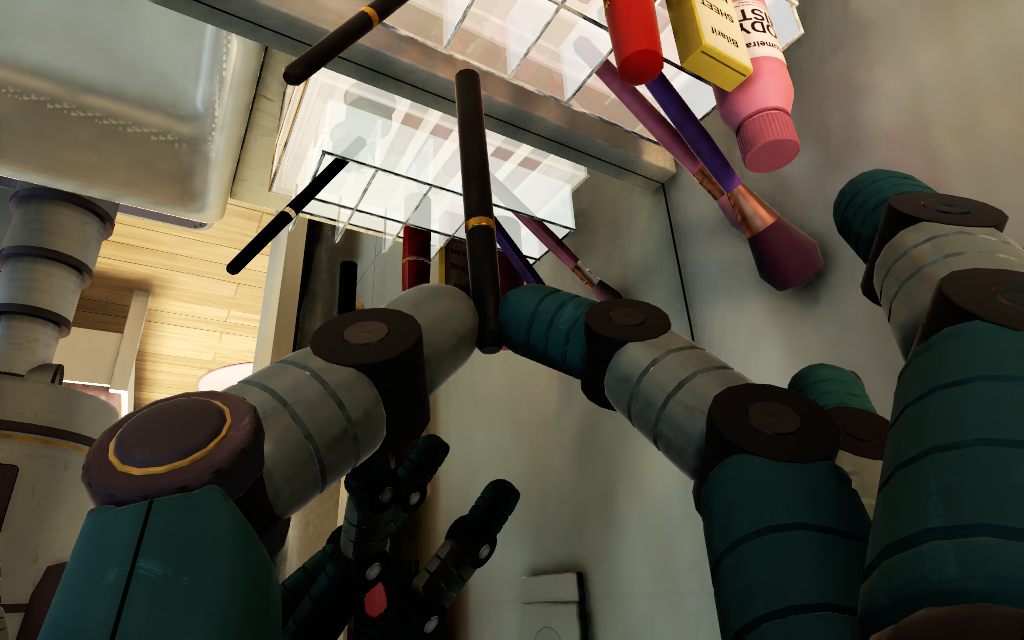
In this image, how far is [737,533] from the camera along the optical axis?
11.1cm

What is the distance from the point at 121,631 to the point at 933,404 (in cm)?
12.3

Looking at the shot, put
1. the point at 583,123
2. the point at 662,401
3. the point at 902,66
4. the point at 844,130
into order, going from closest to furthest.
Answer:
1. the point at 662,401
2. the point at 902,66
3. the point at 844,130
4. the point at 583,123

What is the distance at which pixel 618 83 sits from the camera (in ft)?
1.129

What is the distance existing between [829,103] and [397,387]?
1.036 feet

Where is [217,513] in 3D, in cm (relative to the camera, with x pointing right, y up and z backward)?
(-5.5, -3.6, -10.9)

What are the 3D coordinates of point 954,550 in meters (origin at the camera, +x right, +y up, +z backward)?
(0.046, -0.024, -0.061)

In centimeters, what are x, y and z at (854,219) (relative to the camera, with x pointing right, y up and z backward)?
(10.1, 3.0, -17.2)

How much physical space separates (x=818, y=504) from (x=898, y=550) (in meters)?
0.044

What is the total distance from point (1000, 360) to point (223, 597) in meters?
0.127

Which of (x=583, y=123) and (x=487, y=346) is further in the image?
(x=583, y=123)

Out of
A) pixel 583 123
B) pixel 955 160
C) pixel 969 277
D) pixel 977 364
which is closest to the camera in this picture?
pixel 977 364

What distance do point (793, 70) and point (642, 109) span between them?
0.105m

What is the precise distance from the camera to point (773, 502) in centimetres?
11.1

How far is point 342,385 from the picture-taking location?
5.80 inches

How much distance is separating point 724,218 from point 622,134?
0.313 feet

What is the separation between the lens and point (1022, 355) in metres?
0.086

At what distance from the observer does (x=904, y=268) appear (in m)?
0.132

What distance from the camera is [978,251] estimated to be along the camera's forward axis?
0.122 meters

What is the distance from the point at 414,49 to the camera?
344 mm

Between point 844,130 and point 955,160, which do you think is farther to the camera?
point 844,130

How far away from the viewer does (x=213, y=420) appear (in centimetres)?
12.5

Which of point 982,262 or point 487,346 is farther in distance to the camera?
point 487,346
